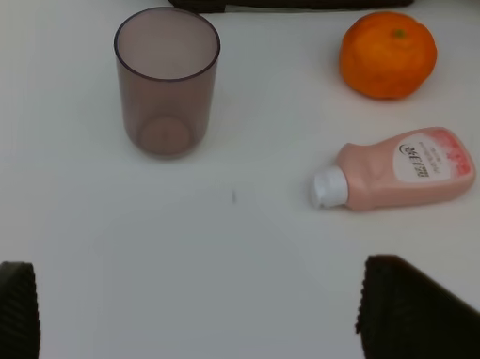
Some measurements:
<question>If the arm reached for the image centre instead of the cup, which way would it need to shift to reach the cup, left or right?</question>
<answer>left</answer>
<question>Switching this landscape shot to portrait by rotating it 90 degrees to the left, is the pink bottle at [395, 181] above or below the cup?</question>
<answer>above</answer>
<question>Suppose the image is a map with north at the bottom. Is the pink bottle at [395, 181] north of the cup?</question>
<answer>yes</answer>
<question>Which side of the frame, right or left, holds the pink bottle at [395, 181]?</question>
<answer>right</answer>
